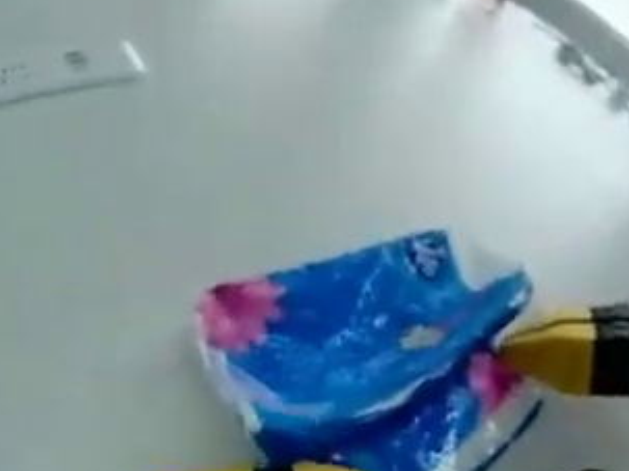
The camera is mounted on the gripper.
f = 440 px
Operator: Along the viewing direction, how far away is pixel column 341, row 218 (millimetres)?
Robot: roughly 220 mm
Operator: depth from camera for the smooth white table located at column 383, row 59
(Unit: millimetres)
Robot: roughly 388 mm
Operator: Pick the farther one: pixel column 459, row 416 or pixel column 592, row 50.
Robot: pixel column 592, row 50
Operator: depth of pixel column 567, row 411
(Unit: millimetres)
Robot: roughly 191 mm
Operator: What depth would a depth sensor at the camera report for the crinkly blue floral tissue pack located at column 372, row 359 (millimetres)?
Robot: roughly 154 mm
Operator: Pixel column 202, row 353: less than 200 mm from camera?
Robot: yes
